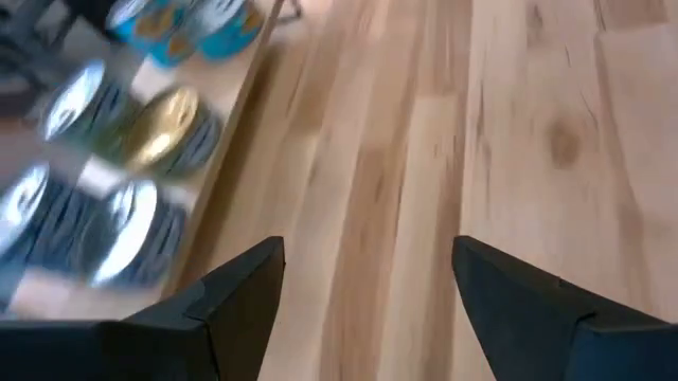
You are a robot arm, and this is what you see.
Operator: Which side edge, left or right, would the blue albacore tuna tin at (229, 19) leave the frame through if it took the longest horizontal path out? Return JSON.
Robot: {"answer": "right"}
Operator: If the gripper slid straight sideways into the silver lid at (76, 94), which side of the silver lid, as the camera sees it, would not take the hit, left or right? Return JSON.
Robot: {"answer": "left"}
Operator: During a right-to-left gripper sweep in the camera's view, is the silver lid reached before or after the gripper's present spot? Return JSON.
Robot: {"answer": "after"}
